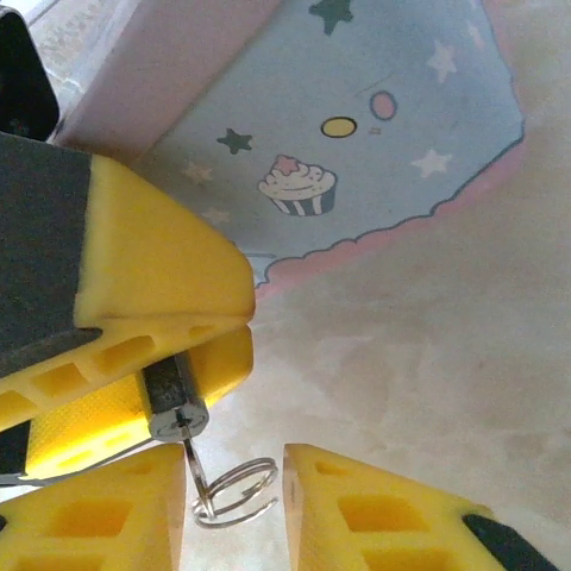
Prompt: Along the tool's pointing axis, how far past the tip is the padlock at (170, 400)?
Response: Around 11 millimetres.

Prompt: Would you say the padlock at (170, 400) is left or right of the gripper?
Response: Left.

